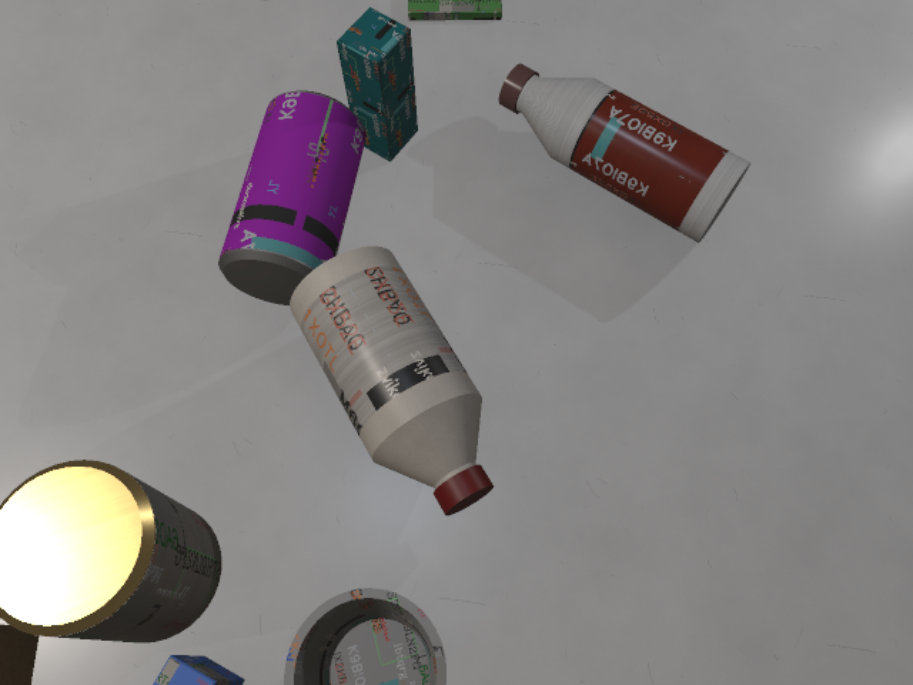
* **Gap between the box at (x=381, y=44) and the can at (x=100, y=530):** 10.3 inches
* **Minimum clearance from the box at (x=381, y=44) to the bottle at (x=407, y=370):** 3.8 inches
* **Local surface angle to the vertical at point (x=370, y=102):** 0°
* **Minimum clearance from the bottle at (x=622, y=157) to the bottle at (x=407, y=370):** 5.2 inches
